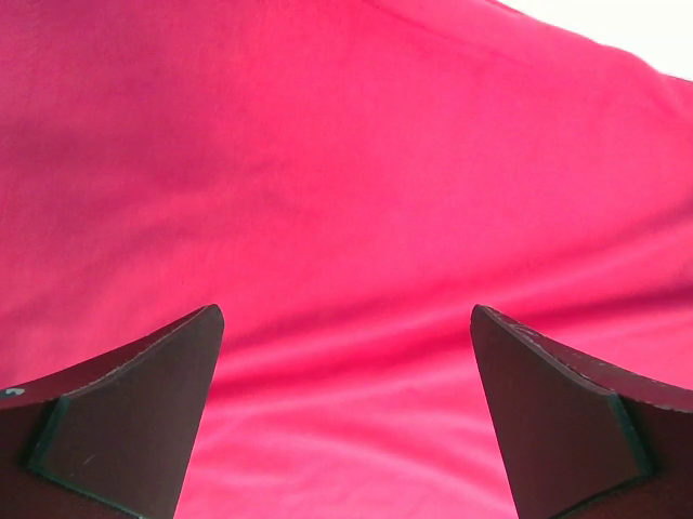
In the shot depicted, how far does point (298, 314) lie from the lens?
0.696 ft

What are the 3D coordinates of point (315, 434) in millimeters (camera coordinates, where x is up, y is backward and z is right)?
(-91, -236, -16)

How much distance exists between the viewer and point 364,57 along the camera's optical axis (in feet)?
0.598

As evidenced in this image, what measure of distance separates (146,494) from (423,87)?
18.5cm

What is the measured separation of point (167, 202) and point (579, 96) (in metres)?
0.206

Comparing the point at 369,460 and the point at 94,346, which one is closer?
the point at 94,346

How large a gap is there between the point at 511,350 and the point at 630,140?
0.185m

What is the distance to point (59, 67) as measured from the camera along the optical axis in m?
0.155

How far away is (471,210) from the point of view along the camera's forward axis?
0.721 feet

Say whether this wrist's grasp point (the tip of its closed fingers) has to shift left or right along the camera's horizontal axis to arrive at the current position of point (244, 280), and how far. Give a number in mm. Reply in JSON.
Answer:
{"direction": "left", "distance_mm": 45}

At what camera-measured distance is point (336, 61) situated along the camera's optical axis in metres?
0.180

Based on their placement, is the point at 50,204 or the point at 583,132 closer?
the point at 50,204

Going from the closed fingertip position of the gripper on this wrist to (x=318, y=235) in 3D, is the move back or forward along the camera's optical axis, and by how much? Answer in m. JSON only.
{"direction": "forward", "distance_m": 0.054}

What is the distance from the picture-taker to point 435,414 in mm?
254

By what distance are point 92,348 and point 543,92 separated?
24.4 cm

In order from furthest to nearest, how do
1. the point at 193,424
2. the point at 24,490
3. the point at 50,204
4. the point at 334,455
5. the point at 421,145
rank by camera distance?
1. the point at 334,455
2. the point at 421,145
3. the point at 50,204
4. the point at 193,424
5. the point at 24,490

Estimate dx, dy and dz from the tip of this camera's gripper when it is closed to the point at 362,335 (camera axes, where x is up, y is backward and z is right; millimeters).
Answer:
(-18, -75, 11)

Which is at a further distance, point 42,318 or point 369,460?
point 369,460

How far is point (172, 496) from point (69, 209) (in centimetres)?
12.2

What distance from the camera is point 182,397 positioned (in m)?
0.116

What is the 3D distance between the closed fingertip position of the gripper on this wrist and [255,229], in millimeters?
69

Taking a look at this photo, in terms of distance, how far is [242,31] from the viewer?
16.7 centimetres

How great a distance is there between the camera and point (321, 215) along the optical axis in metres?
0.201

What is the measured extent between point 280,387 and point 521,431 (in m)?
0.140

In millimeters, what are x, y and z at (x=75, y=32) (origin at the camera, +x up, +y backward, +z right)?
(86, -153, -97)

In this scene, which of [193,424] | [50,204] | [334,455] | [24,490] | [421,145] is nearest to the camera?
[24,490]

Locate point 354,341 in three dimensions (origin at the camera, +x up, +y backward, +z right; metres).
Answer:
(-0.038, -0.224, 0.005)
